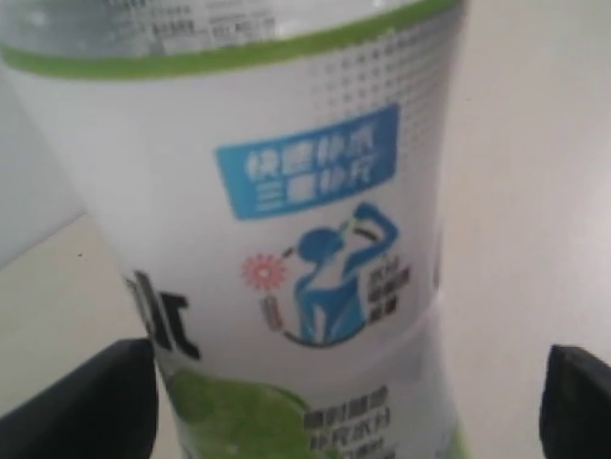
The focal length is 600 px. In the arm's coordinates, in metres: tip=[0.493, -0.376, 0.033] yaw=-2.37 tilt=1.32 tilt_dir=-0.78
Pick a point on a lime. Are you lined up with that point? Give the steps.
Lime: pixel (252, 447)
Spot straight below the gripper: below the picture
Offset right in the picture ≈ -0.020 m
Offset up in the picture ≈ -0.014 m, ignoring height (the point only appears above the landing spot because of the viewpoint)
Picture right, in the arm's axes = (cos(yaw), sin(yaw)) = (cos(-2.37), sin(-2.37)) = (-0.717, -0.697)
Picture up, in the arm's axes = (-sin(yaw), cos(yaw)) = (0.697, -0.717)
Move = offset right × picture right + offset up × picture up = -0.020 × (-0.717, -0.697) + (-0.014) × (0.697, -0.717) = (0.005, 0.024) m
Goal = tip + move = (0.493, -0.376) + (0.005, 0.024) = (0.498, -0.352) m
Length of the move = √(0.005² + 0.024²) = 0.025 m
Lined up (within 0.02 m)? 0.025 ≥ 0.02, so no
